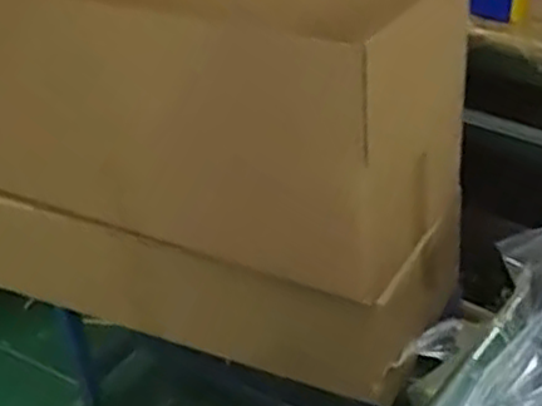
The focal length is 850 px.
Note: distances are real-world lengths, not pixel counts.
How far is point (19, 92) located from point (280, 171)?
471 millimetres

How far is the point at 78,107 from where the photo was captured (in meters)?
1.32

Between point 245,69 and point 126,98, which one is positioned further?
point 126,98

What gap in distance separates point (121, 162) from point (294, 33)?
37.9 cm

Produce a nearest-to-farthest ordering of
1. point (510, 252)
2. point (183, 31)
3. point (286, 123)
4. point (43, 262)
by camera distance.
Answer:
point (510, 252), point (286, 123), point (183, 31), point (43, 262)

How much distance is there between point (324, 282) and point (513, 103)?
1.400 feet

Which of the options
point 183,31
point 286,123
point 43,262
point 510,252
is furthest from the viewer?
point 43,262

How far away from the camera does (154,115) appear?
1262 millimetres

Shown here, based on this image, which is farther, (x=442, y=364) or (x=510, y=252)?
(x=442, y=364)

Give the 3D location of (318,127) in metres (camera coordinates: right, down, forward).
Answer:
(0.059, -0.095, 1.062)

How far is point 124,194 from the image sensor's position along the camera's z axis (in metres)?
1.30

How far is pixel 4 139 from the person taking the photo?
4.475 feet

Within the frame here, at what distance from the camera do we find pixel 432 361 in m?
1.17

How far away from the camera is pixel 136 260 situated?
1.30 m

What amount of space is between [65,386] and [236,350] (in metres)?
0.75

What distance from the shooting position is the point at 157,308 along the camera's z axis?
1321mm

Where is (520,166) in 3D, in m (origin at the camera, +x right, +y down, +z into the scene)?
(0.402, -0.060, 1.335)

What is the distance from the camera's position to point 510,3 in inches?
48.12

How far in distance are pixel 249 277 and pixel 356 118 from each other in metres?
0.30

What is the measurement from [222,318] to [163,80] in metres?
0.35

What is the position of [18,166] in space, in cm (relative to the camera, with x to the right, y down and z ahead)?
(-38.5, -5.7, 136.5)

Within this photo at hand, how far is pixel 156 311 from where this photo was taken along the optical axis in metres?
1.33

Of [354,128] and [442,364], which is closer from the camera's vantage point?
[354,128]
